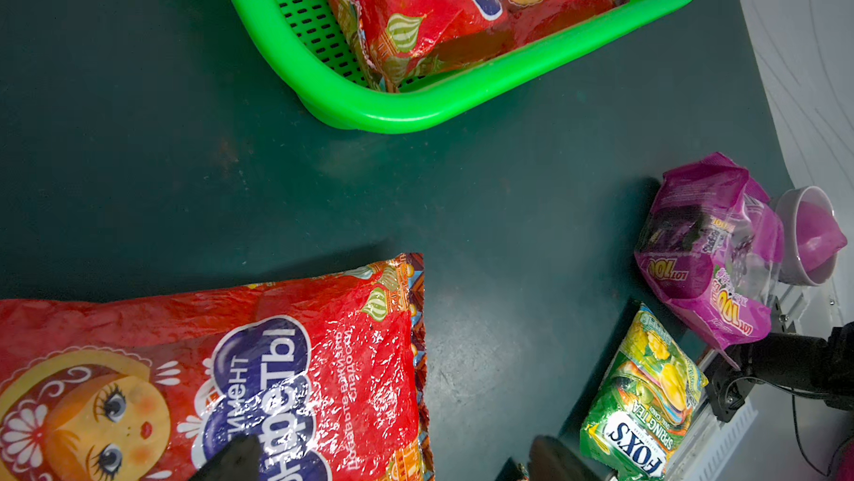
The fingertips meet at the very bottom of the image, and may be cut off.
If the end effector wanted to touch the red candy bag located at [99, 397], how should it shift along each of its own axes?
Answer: 13.1 cm left, 2.0 cm down, 4.0 cm forward
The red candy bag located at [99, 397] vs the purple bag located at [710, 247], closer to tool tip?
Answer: The red candy bag
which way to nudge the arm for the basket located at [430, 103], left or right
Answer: Right
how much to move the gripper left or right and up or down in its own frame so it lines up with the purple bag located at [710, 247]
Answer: 29.5 cm right, 2.4 cm down
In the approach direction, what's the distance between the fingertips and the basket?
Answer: Roughly 10.1 cm
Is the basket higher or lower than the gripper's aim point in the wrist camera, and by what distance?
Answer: 8.8 cm up
